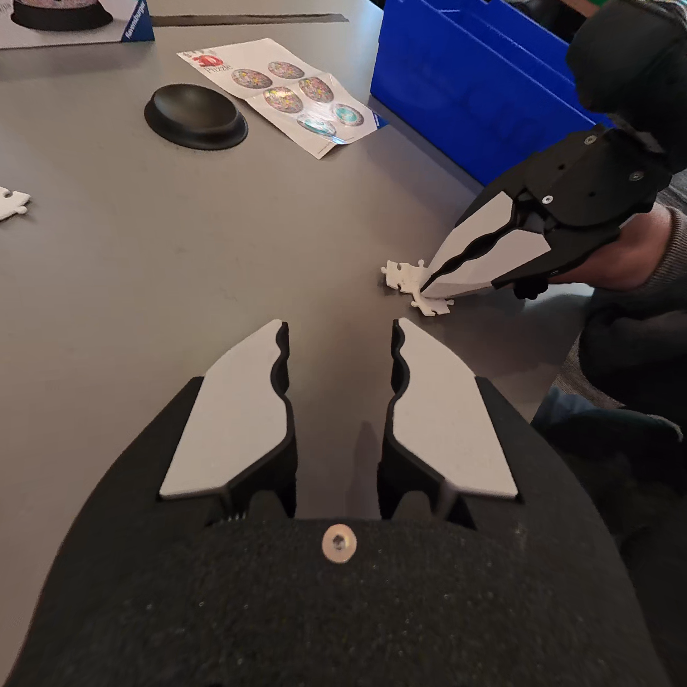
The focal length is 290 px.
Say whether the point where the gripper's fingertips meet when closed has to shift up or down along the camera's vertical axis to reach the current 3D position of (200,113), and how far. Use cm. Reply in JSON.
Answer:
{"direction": "up", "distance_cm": 20.6}

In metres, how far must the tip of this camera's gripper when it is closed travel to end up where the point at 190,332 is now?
0.11

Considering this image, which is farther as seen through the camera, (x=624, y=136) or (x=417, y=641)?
(x=624, y=136)

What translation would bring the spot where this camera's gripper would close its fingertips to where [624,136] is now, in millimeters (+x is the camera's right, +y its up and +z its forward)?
(172, 116, 32)

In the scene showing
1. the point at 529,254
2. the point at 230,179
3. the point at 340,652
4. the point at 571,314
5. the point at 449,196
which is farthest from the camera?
the point at 449,196

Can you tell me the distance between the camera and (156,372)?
0.17m

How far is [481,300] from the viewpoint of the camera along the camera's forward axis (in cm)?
27.4

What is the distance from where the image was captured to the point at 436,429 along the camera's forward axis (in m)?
0.07

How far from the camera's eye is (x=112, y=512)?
57mm

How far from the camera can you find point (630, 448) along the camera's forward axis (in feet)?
1.01

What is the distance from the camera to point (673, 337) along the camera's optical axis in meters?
0.22

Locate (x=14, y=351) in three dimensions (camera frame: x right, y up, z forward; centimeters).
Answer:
(-18.2, -0.5, 16.0)

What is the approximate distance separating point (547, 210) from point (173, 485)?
0.25 metres

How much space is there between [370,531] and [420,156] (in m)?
0.42

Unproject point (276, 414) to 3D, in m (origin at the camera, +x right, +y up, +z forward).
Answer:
(-0.018, -0.019, 0.078)

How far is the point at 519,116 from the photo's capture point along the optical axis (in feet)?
0.98

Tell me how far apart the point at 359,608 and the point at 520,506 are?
3.8 cm

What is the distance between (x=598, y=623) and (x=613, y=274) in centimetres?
25.4

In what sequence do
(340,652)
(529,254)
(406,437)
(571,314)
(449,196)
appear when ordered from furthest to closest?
(449,196), (571,314), (529,254), (406,437), (340,652)

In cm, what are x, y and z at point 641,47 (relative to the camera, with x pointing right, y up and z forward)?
(11.6, 11.5, 11.2)

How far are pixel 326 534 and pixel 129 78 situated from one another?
1.421 feet

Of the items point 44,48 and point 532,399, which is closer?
point 532,399

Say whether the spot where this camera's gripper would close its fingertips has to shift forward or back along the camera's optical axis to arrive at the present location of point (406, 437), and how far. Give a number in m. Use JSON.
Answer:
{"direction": "back", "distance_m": 0.071}

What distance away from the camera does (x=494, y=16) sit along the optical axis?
1.334 feet

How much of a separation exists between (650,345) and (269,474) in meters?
0.32

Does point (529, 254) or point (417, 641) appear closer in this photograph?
point (417, 641)

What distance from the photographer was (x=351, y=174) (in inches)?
12.15
